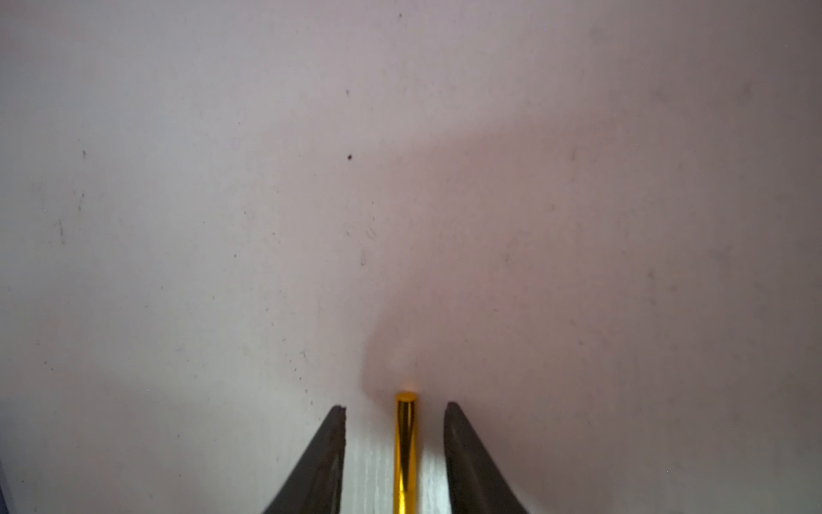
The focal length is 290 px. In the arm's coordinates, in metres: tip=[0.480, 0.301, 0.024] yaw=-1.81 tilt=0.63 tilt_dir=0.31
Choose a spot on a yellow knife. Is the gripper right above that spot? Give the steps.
Yellow knife: at (405, 444)
Spot straight below the gripper: (406, 410)
Gap right in the image ≈ 0.000 m
Gap up in the image ≈ -0.011 m
Image right, in the arm's axes = (cos(yaw), sin(yaw)) = (cos(-1.81), sin(-1.81)) = (-0.237, -0.972)
Image up, in the arm's axes = (-sin(yaw), cos(yaw)) = (0.972, -0.237)
Move = gap right × image right + gap up × image up = 0.000 × (-0.237, -0.972) + (-0.011) × (0.972, -0.237) = (-0.011, 0.003) m
Target = tip + move = (0.480, 0.301) + (-0.011, 0.003) = (0.469, 0.304) m
Length of the move = √((-0.011)² + 0.003²) = 0.011 m
Lined up (within 0.02 m)? 0.011 < 0.02, so yes
